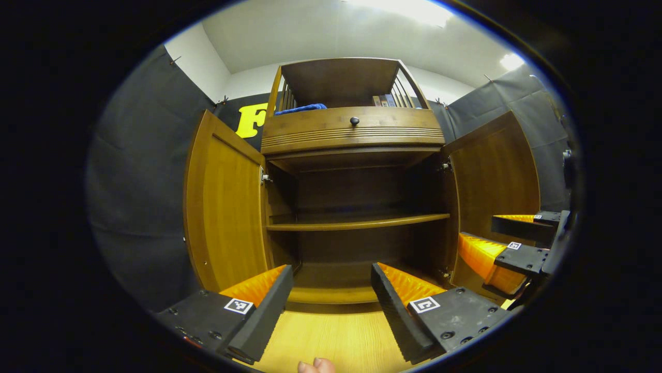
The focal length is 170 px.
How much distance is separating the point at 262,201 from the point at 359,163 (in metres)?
0.402

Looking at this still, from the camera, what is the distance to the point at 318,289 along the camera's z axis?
50.7 centimetres

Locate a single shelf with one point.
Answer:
(357, 223)

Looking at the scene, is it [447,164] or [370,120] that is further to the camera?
[370,120]

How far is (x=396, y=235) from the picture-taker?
78.6 centimetres

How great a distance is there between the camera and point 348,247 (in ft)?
2.591

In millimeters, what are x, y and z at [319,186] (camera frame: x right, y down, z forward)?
(-50, -13, 804)

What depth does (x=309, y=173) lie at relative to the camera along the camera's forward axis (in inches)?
31.83

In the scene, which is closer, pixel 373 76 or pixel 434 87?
pixel 373 76

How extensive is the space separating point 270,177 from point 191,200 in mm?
348

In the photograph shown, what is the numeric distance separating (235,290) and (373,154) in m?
0.494

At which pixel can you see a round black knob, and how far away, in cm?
(354, 121), 43.3 cm

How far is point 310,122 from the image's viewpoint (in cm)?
46.8

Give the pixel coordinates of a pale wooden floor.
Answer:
(342,339)

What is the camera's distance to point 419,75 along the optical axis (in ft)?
3.750

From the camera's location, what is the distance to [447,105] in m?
1.004

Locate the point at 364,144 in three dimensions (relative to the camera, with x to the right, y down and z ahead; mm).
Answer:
(98, -142, 444)

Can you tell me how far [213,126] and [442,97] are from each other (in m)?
1.757

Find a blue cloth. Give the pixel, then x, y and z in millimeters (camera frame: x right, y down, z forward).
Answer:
[302,108], at (-97, -325, 519)

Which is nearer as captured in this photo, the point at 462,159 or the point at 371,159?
the point at 462,159

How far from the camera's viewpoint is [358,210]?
0.791 metres
